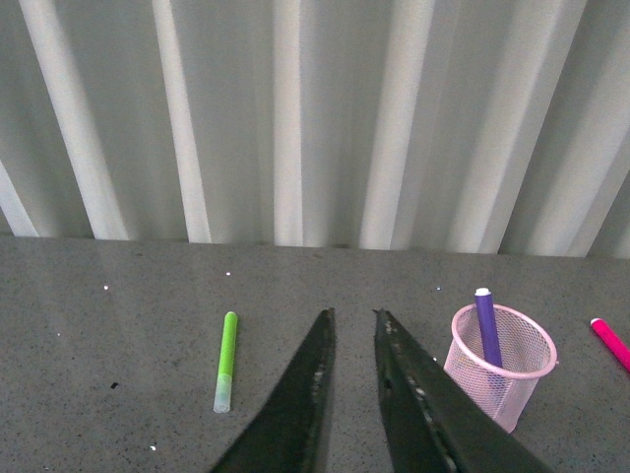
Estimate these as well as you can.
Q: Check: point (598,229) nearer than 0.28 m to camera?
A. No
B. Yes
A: A
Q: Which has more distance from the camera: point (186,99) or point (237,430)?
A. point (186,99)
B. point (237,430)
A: A
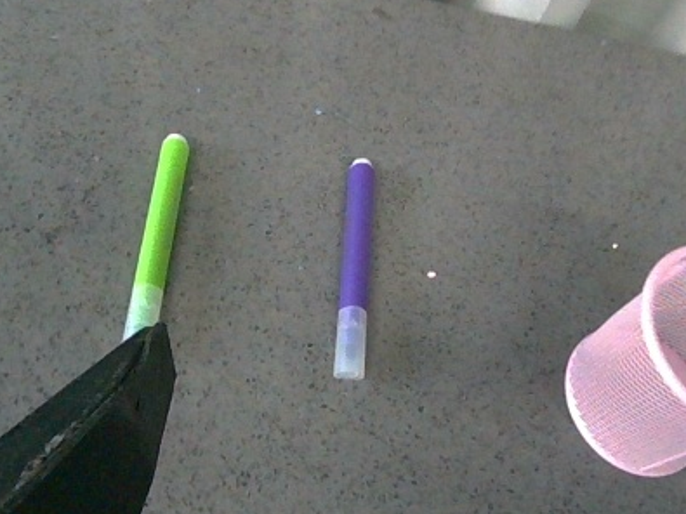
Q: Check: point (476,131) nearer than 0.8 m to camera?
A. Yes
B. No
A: A
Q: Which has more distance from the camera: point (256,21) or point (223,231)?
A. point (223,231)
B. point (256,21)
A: B
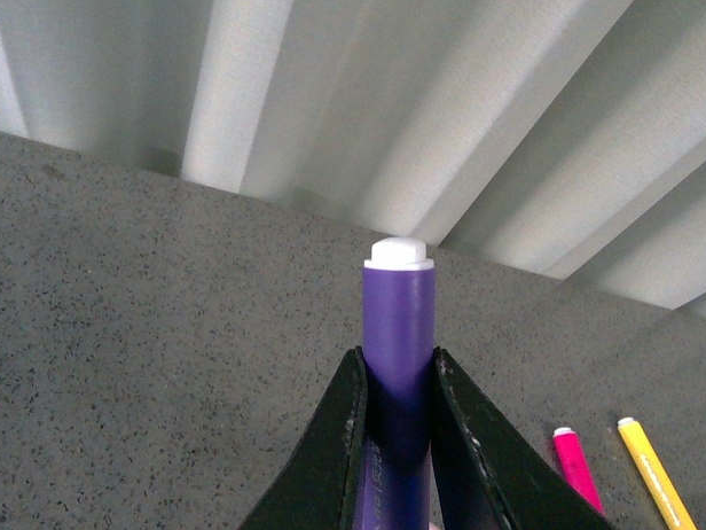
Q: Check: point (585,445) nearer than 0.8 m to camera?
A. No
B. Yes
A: B
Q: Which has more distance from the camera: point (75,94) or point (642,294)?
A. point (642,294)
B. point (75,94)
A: A
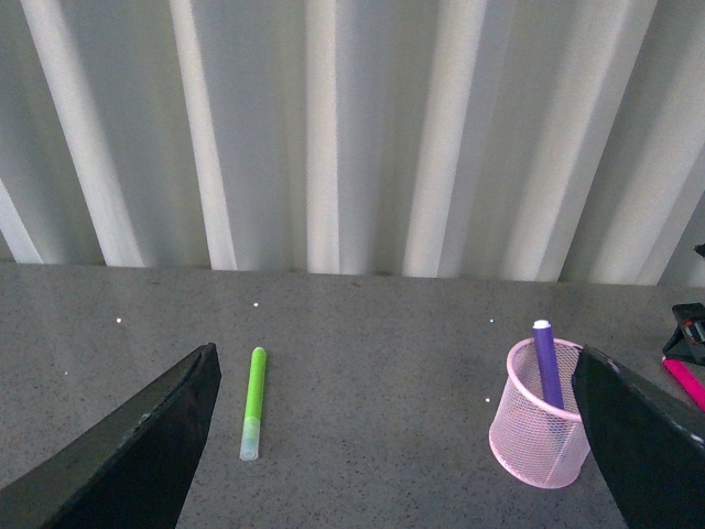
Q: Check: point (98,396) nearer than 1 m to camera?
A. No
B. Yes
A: B
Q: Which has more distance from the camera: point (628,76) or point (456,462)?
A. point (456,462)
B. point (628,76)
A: B
